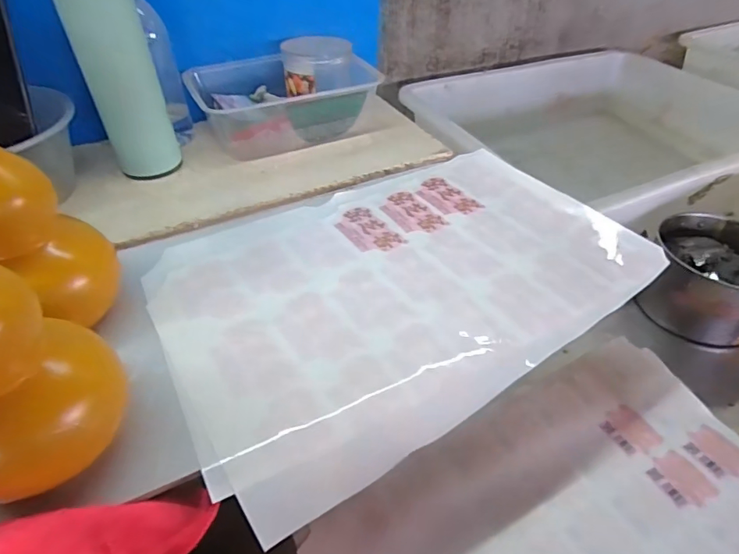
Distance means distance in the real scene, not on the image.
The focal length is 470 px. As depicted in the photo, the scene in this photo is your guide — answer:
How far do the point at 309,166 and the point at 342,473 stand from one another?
0.343m

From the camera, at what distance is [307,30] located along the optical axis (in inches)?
24.01

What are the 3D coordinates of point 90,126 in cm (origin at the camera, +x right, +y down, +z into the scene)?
(-27.7, -15.0, 47.9)

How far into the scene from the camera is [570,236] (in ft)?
1.437

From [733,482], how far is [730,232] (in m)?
0.296

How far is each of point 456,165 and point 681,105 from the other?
1.713 feet

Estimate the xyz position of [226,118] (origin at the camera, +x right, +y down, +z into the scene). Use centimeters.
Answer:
(-15.1, -16.7, 50.5)

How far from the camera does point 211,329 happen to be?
364 millimetres

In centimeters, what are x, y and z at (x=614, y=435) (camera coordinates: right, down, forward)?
(22.4, 14.5, 42.7)

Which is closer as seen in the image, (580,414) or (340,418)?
(340,418)

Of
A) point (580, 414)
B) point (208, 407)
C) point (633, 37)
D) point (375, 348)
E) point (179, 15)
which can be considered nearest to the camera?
point (208, 407)

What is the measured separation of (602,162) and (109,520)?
0.813 meters

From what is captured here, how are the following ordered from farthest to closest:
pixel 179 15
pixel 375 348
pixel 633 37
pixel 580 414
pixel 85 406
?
1. pixel 633 37
2. pixel 179 15
3. pixel 580 414
4. pixel 375 348
5. pixel 85 406

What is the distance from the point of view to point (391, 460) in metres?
0.301

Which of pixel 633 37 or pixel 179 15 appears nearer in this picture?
pixel 179 15

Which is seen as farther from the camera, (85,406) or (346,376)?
(346,376)

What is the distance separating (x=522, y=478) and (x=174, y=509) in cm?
27.1

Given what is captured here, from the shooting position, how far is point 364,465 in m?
0.297

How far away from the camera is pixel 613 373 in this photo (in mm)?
474

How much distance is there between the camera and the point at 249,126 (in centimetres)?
51.3

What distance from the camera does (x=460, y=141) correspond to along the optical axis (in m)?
0.557

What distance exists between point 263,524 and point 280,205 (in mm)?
299

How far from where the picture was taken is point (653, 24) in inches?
35.50
